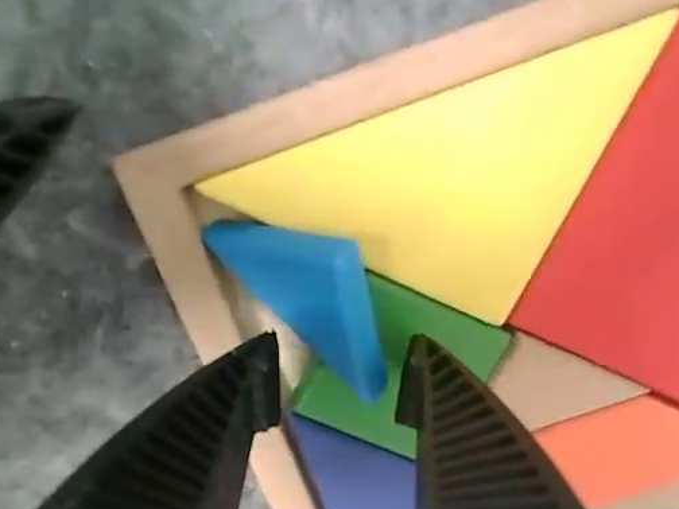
Prompt: Quick sanity check: the red triangle at [639, 244] more than 0.071 meters out from the camera? Yes or no?
Response: yes

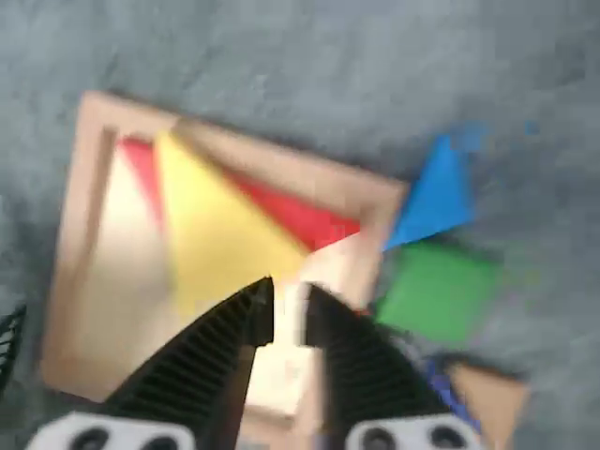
Prompt: Quick sanity check: the red triangle at [300, 216] more than 0.1 meters out from the camera? Yes or no?
Response: yes

